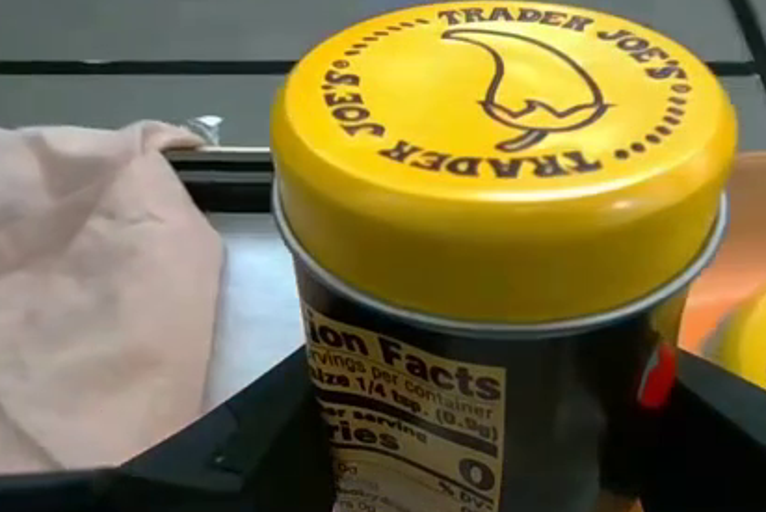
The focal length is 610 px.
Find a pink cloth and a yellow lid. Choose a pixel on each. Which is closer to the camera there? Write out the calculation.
Pink cloth: pixel (23, 254), depth ≈ 24.4 cm
Yellow lid: pixel (506, 131), depth ≈ 6.1 cm
Compare the depths: 6.1 < 24.4
Answer: yellow lid
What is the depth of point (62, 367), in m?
0.19
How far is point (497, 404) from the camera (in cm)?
6.6
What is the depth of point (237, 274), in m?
0.25
